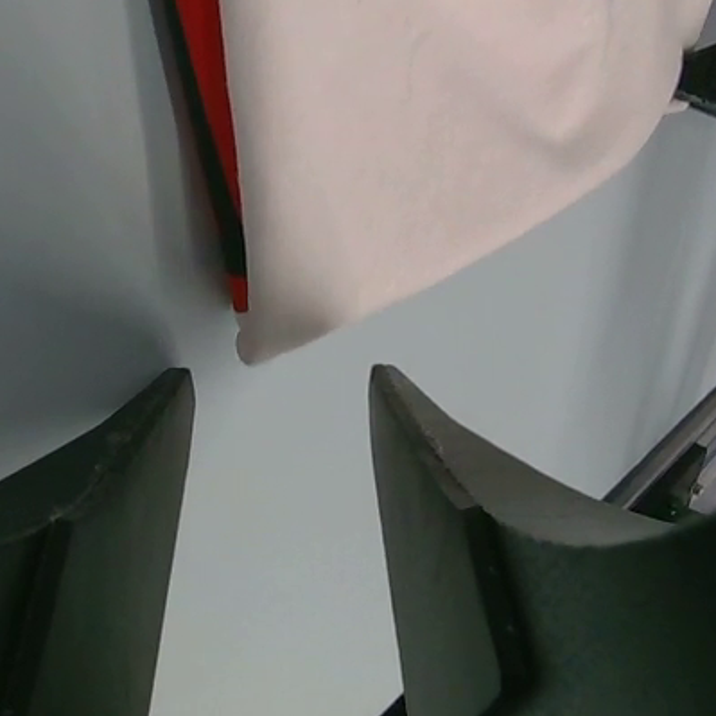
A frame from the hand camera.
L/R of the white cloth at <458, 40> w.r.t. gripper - right
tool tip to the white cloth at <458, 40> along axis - 57 mm
